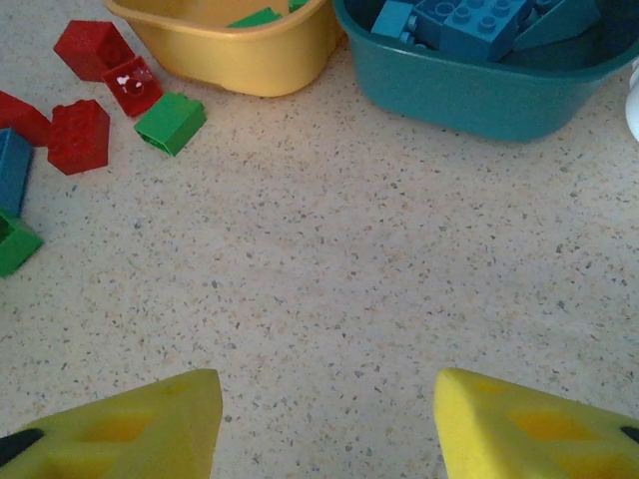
Would the green brick near <18, 239> survive a crop that discards everything to the left of the gripper?
A: yes B: no
Answer: B
If tape were laid horizontally from the left edge of the picture, which would it reach using less tape, the blue brick near <16, 152> or the green lego near <172, 122>?
A: the green lego B: the blue brick
Answer: B
